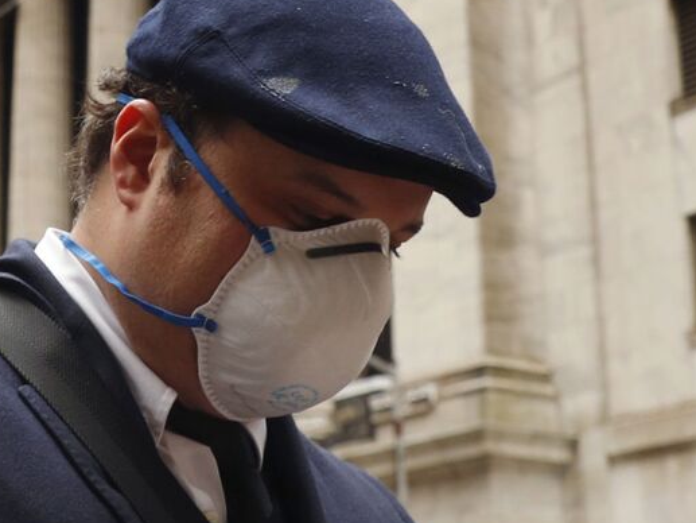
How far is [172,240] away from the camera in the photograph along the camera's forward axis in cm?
253

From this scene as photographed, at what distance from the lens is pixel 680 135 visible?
26.6 m

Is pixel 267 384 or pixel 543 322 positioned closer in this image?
pixel 267 384

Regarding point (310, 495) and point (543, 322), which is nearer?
point (310, 495)

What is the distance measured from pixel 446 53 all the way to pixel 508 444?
6.06 metres

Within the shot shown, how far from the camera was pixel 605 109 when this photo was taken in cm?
2794

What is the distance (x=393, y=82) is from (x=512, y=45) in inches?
1065

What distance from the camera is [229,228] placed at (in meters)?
2.53

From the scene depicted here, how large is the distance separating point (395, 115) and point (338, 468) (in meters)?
0.90

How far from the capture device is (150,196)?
8.38ft

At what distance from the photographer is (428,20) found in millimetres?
28900

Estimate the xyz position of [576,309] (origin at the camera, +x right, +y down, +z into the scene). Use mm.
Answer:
(3316, 682, 27927)

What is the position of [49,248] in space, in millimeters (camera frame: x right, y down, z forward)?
(-423, -18, 2647)

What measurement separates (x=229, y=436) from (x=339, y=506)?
36 cm

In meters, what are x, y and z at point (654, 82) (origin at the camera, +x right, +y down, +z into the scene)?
(4.35, -2.55, 27.10)

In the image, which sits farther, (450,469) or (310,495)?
(450,469)

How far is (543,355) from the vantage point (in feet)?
92.5

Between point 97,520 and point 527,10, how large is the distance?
1086 inches

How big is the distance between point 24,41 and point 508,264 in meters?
17.0

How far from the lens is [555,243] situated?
1109 inches

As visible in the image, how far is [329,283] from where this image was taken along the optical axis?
261 centimetres
